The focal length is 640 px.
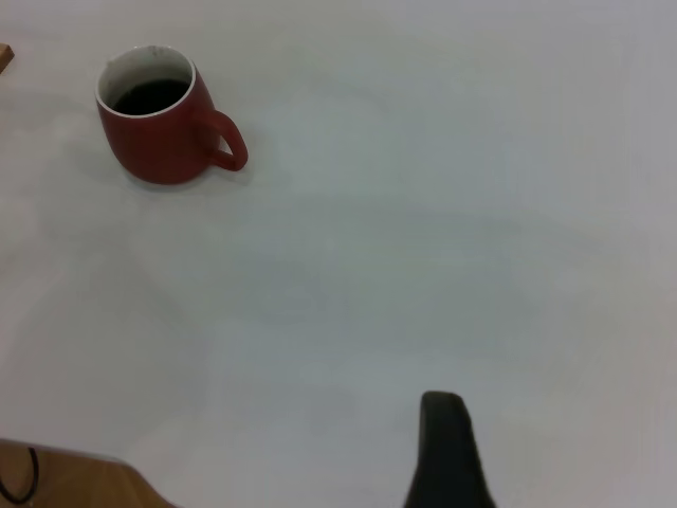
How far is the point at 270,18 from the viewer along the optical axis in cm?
68.4

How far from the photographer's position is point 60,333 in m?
0.504

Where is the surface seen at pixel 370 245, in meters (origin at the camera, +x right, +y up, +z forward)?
(0.032, 0.012, 0.547)

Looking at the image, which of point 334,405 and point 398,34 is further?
point 398,34

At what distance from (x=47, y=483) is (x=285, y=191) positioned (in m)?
0.294

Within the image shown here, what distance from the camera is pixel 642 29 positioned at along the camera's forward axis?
26.93 inches

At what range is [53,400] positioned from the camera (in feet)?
1.567

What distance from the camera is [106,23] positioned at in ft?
2.216

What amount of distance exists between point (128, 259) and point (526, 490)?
35.4 centimetres

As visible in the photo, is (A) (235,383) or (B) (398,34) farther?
(B) (398,34)

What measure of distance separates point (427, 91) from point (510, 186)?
13.2cm

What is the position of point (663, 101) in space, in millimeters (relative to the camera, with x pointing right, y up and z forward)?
(323, 155, 634)

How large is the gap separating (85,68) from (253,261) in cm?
28.3

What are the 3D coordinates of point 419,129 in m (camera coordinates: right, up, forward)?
(0.082, 0.123, 0.611)

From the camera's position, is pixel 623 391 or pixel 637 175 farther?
pixel 637 175

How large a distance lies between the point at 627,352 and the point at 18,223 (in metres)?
0.509

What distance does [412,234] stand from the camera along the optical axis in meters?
0.553

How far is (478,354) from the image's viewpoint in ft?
1.642

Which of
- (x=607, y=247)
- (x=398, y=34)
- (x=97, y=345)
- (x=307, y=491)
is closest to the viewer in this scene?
(x=307, y=491)

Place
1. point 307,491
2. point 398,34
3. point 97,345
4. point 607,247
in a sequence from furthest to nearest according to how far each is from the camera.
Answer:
point 398,34 → point 607,247 → point 97,345 → point 307,491

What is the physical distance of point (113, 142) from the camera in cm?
53.8

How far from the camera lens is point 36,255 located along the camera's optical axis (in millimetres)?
538

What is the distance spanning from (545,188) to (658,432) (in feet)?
0.729
